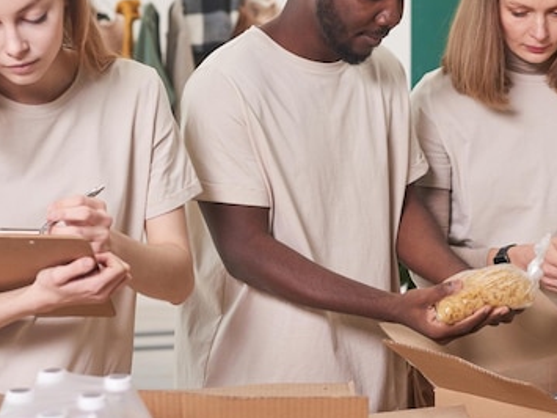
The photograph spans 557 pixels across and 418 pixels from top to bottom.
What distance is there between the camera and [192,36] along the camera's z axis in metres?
5.00

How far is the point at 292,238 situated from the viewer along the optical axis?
2166mm

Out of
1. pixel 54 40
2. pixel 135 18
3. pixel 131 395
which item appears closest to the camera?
pixel 131 395

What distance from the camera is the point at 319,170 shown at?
2.19 m

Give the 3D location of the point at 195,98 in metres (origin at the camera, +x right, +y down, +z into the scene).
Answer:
(-0.14, -0.18, 2.16)

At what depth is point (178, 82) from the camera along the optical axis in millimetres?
5000

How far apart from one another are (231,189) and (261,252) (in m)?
0.11

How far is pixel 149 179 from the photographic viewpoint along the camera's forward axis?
6.41ft

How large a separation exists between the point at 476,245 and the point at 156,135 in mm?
758

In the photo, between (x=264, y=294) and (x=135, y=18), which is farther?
(x=135, y=18)

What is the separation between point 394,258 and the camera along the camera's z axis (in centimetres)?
231

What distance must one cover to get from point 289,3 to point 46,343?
723 mm

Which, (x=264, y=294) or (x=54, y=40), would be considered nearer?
(x=54, y=40)

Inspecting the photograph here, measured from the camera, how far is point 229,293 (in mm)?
2225

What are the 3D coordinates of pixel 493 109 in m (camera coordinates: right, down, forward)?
(0.41, -0.19, 2.46)

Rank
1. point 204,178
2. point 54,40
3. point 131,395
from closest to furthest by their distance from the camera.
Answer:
point 131,395, point 54,40, point 204,178

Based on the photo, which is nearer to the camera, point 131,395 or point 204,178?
point 131,395

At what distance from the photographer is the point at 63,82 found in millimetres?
1916

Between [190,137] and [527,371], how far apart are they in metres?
0.67

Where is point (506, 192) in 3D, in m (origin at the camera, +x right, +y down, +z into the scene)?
(0.43, -0.03, 2.44)

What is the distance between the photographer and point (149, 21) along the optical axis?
5.01 meters

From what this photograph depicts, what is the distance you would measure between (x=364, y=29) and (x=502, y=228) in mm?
555

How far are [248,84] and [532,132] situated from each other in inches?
24.4
